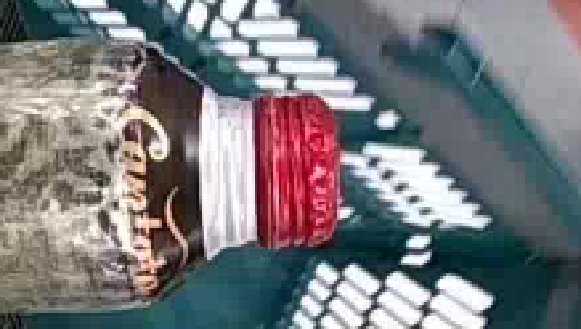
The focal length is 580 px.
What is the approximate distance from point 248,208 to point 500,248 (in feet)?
0.785

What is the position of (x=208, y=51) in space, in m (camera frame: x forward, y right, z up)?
(0.306, -0.044, 0.060)

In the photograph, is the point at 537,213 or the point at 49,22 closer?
the point at 537,213

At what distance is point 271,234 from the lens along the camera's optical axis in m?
0.150

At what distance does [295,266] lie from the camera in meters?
0.485

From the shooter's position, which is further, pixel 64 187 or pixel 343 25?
pixel 343 25

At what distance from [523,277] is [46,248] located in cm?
27.7

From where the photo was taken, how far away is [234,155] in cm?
14.7

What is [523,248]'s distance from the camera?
0.331m

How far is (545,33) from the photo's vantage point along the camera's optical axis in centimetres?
256.1

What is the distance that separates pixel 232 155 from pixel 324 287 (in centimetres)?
32.3

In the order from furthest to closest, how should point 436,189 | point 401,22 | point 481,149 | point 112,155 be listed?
point 436,189 > point 481,149 > point 401,22 > point 112,155

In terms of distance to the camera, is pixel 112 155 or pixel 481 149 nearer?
pixel 112 155

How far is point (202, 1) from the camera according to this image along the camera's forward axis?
267 mm

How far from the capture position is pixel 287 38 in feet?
0.866

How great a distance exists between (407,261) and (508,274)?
8.0cm

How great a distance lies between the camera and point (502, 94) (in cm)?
25.0

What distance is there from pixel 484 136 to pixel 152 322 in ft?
0.887

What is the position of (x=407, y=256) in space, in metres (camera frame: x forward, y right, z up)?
(0.409, 0.080, -0.064)

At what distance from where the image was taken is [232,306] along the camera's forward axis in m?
0.453

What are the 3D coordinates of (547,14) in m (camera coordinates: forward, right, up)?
(2.577, 1.094, 0.640)

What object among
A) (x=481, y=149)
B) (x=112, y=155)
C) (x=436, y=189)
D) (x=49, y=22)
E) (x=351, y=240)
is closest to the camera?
(x=112, y=155)

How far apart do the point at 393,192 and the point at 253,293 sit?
0.172 meters
